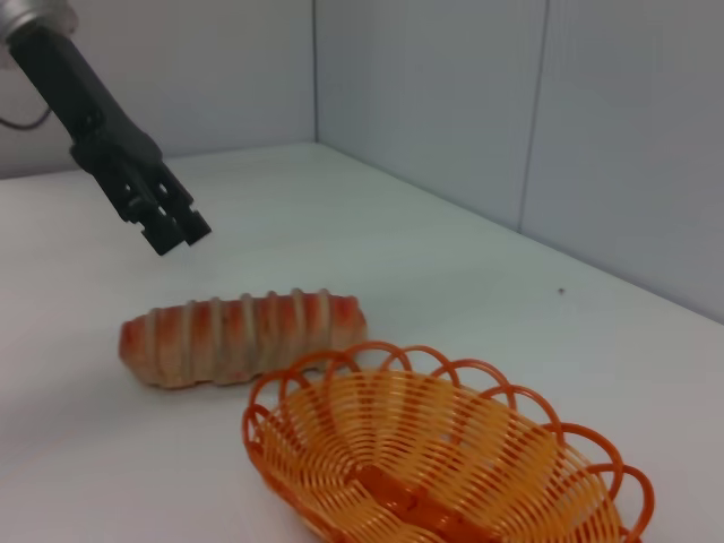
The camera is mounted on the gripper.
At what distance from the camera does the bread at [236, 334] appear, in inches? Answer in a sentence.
From where the picture was taken, the bread at [236, 334] is about 15.6 in away.
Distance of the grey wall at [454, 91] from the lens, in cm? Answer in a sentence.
The grey wall at [454, 91] has a depth from the camera of 67.6 cm.
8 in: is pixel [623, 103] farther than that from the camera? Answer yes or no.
Yes.
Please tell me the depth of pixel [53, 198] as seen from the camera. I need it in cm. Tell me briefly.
The range from the camera to pixel [53, 198] is 73.5 cm.
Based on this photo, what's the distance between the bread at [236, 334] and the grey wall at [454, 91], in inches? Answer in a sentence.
Taking depth into account, the bread at [236, 334] and the grey wall at [454, 91] are 15.2 in apart.
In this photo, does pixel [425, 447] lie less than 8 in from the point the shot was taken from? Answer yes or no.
No.
